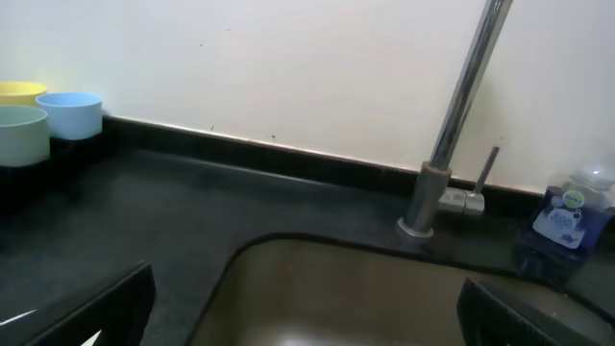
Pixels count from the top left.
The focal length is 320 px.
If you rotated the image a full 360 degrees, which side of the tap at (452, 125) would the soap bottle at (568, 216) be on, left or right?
Right.
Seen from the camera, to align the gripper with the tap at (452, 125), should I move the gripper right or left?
Right.
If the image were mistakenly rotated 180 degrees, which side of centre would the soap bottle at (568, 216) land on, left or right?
Left.
